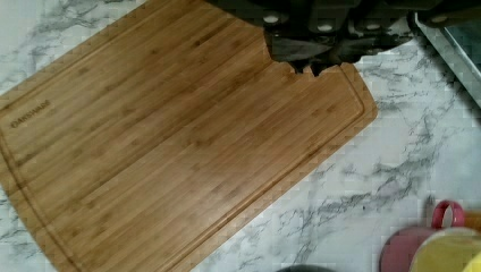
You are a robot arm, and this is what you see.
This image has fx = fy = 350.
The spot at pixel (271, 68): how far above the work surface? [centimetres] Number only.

1.7

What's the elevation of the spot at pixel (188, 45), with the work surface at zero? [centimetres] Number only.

1.8

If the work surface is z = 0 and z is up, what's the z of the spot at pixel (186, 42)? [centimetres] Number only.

1.8

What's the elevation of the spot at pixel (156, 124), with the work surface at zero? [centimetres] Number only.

1.6

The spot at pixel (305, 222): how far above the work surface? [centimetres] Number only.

0.0

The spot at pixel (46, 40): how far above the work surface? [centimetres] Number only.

0.0

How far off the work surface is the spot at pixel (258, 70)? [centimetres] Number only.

1.7

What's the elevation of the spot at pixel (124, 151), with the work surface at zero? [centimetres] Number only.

1.5

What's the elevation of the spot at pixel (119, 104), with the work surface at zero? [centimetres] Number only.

1.6

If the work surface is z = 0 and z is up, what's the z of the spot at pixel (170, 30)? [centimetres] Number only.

1.8

